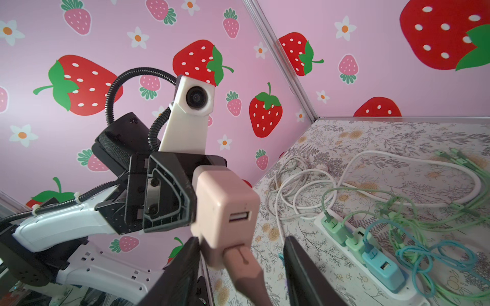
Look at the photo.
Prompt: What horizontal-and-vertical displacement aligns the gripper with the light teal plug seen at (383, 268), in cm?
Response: right 20.2 cm; down 16.4 cm

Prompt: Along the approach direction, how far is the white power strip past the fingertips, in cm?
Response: approx. 7.3 cm

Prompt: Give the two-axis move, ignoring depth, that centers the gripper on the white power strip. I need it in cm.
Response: right 23.6 cm; down 19.7 cm

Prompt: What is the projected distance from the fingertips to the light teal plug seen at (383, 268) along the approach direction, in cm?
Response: approx. 8.9 cm

